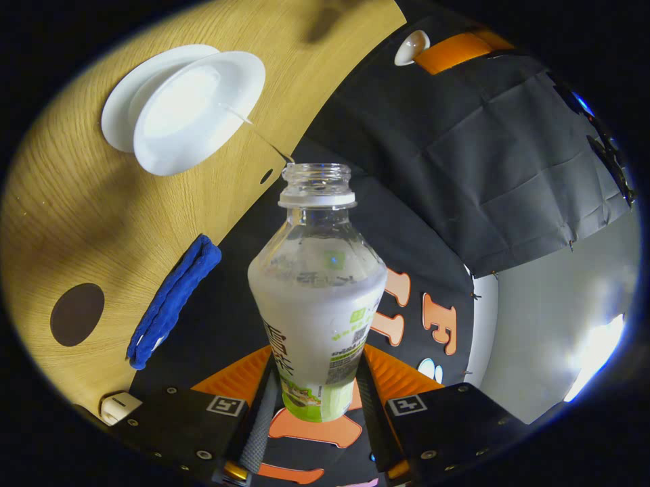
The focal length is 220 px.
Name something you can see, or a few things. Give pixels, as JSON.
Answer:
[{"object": "clear water bottle", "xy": [317, 291]}, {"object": "cup", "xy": [195, 111]}, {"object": "coaster", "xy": [77, 314]}, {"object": "lid", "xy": [410, 46]}]

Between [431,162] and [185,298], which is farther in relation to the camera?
[431,162]

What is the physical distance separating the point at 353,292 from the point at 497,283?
107.42 inches

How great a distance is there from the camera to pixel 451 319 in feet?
3.716

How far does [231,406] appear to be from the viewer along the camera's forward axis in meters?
0.057

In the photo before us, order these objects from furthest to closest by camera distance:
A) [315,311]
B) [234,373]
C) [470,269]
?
1. [470,269]
2. [234,373]
3. [315,311]

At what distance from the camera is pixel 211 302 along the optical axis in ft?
1.801

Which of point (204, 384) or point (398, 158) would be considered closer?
point (204, 384)

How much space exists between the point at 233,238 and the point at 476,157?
3.550 feet

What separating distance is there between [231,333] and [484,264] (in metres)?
1.800

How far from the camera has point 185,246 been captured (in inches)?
15.63

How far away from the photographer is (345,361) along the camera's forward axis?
92mm

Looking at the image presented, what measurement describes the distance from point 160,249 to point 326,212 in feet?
1.116

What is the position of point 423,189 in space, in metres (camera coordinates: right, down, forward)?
(0.499, -0.314, 0.991)

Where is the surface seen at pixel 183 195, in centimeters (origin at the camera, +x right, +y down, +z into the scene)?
(-20.1, -8.0, 25.7)

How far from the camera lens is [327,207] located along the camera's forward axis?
0.273ft

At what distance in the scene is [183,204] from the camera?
0.275 m

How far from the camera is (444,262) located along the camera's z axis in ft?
4.129
